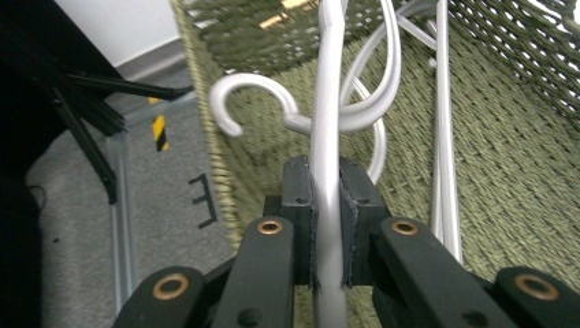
Query: How far away from the viewer does the spot at 89,74 sit?
Result: 1054 millimeters
Query: For the spot at 352,260 and the spot at 530,82, which is farther from the camera?
Result: The spot at 530,82
Query: Depth estimate for the spot at 278,141, please.
Result: 291 millimeters
Query: Taking 600 millimeters as the threshold, is the spot at 525,23 beyond it from the camera?
Result: No
Query: In this picture, how far from the camera is the spot at 538,33?
Result: 230 millimeters
Query: How far does the spot at 63,23 lie from the point of view of this shot?
Result: 937 millimeters
Query: need distance the spot at 278,141 to the spot at 63,23
Result: 1049 millimeters
